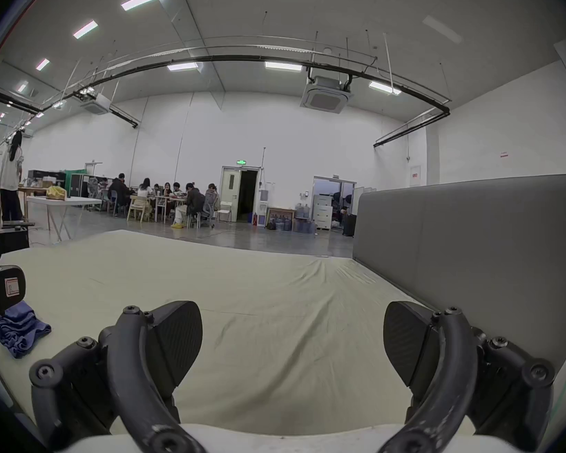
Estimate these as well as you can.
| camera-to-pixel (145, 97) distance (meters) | 6.3 |
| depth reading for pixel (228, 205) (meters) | 7.1 |
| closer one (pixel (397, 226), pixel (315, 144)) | pixel (397, 226) |
